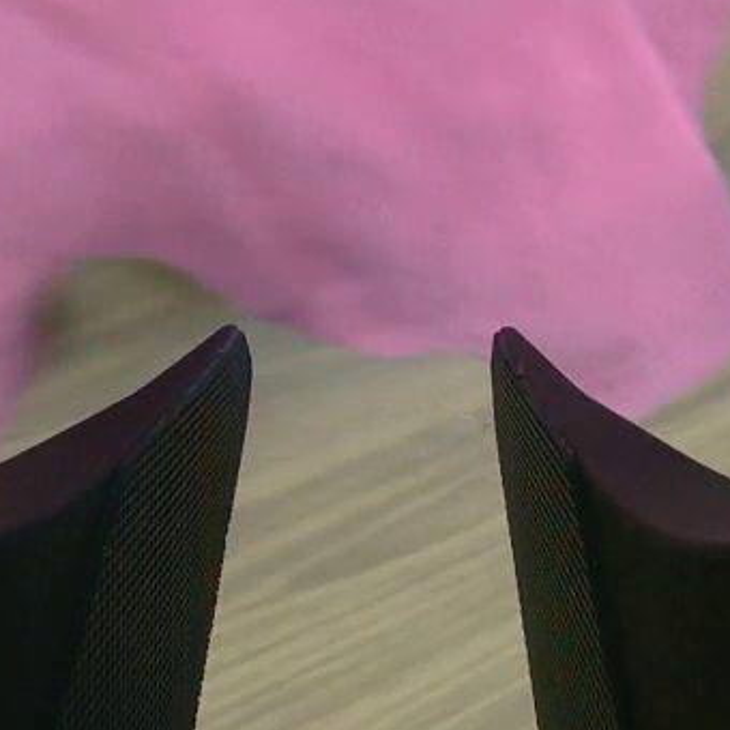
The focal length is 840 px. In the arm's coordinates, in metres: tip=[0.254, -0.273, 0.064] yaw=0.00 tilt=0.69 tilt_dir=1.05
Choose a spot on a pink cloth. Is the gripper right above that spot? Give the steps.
Pink cloth: pixel (336, 16)
Spot straight below the gripper: (298, 274)
Error right in the picture: about 0.011 m
Error up in the picture: about 0.056 m
Picture right, in the arm's axes = (cos(yaw), sin(yaw)) = (cos(0.00), sin(0.00)) = (1.000, 0.000)
Picture up, in the arm's axes = (-sin(yaw), cos(yaw)) = (0.000, 1.000)
Move = error right * picture right + error up * picture up = 0.011 * (1.000, 0.000) + 0.056 * (0.000, 1.000) = (0.011, 0.056) m
New position = tip + move = (0.254, -0.273) + (0.011, 0.056) = (0.265, -0.217) m
Distance to move = sqrt(0.011^2 + 0.056^2) = 0.057 m
Lined up (within 0.02 m)? 0.057 >= 0.02, so no
